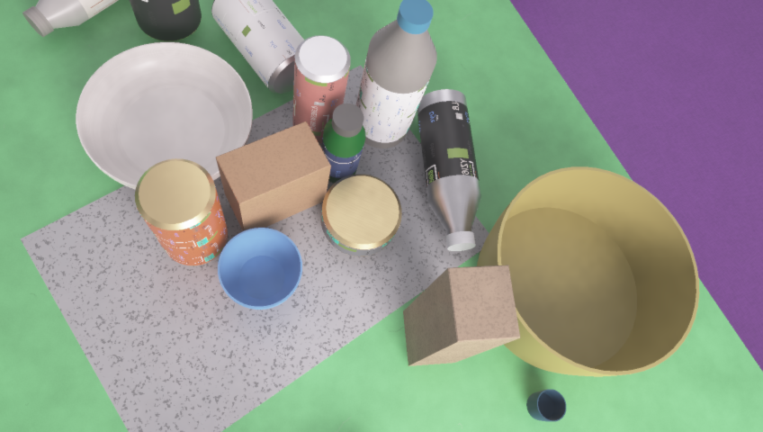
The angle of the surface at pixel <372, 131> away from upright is 0 degrees.
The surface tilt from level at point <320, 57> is 0 degrees.
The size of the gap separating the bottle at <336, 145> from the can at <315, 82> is 1 cm.
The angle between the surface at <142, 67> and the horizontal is 47 degrees.
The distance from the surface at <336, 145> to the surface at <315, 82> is 7 cm.
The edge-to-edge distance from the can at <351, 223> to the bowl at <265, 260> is 4 cm.
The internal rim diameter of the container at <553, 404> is 3 cm.
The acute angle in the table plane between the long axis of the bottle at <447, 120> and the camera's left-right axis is 85 degrees.
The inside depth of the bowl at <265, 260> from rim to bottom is 4 cm.
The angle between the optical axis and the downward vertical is 22 degrees.
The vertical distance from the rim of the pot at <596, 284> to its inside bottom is 9 cm.
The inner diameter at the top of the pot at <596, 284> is 20 cm.
